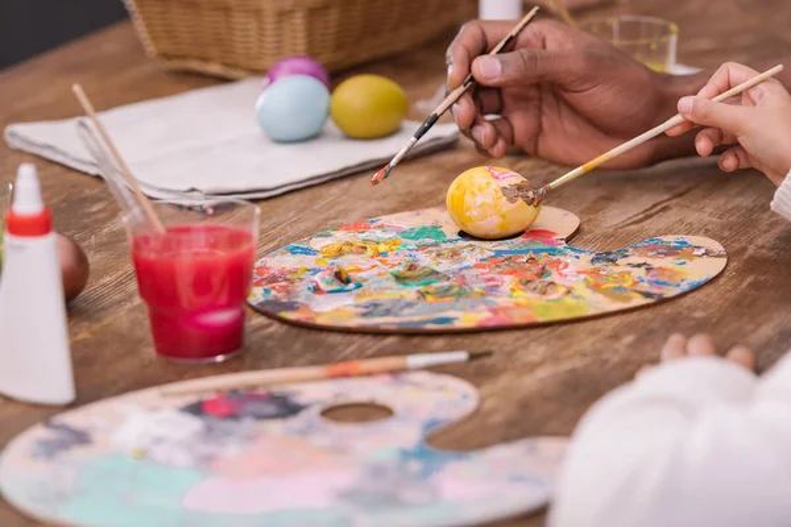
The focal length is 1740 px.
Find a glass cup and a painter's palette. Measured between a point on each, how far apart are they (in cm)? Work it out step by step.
Glass cup: pixel (197, 276), depth ≈ 90.3 cm
Painter's palette: pixel (467, 274), depth ≈ 101.7 cm
Offset across the image ≈ 14.5 cm
Depth offset = 101.7 − 90.3 = 11.4 cm
Total distance = √(offset across the image² + depth offset²) = √(14.5² + 11.4²) = 18.4 cm
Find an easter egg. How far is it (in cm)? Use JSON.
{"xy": [488, 203], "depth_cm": 106.2}
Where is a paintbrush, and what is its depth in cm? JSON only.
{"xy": [321, 372], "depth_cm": 90.0}
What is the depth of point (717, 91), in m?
1.109
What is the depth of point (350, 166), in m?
1.233
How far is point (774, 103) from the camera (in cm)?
106.6
